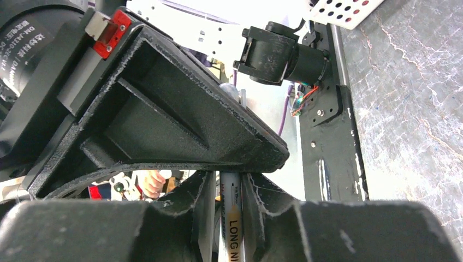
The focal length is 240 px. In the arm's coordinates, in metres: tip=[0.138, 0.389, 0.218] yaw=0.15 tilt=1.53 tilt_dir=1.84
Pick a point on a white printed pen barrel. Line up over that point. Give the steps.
White printed pen barrel: pixel (232, 248)
Where the gripper would land: (442, 193)
Error right in the picture ≈ 0.015 m (as if seen from straight overhead; perspective puts the point's pixel left of the landing spot)
Error up in the picture ≈ -0.053 m
Picture right, in the arm's axes = (cos(yaw), sin(yaw)) = (cos(0.15), sin(0.15)) = (0.989, 0.149)
Picture up, in the arm's axes = (-sin(yaw), cos(yaw)) = (-0.149, 0.989)
Move = error right × picture right + error up × picture up = 0.015 × (0.989, 0.149) + (-0.053) × (-0.149, 0.989) = (0.023, -0.050) m
Target = tip + move = (0.138, 0.389) + (0.023, -0.050) = (0.161, 0.339) m
Length of the move = √(0.023² + (-0.050)²) = 0.055 m
Lined up to begin with (within 0.02 m)? 0.055 ≥ 0.02, so no
